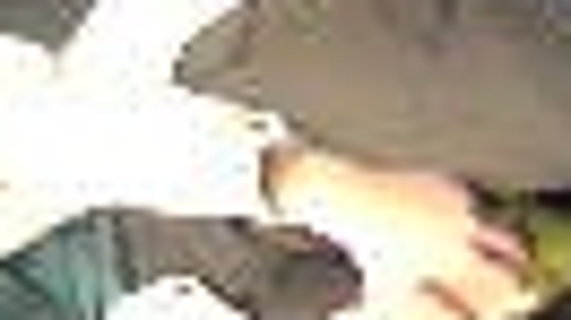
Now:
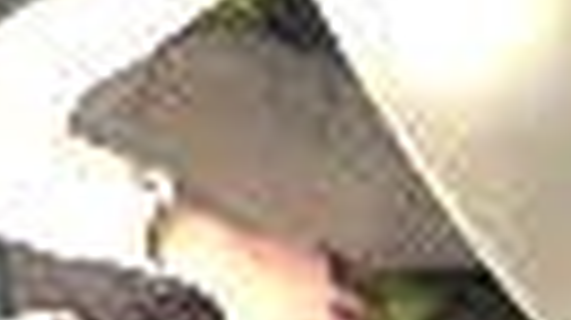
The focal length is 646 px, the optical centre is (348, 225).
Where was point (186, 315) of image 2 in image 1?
[317, 270]
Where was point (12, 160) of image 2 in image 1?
[118, 117]
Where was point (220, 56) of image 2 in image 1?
out of view
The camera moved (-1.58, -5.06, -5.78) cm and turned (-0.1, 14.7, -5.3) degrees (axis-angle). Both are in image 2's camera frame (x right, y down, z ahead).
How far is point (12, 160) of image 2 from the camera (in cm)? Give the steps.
Same point in image 1: (118, 117)
Lens distortion: too large to triangulate
Estimated depth ≈ 45.4 cm
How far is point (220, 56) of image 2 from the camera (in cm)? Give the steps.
Same point in image 1: out of view, so can't triangulate
Estimated depth ≈ 47.9 cm
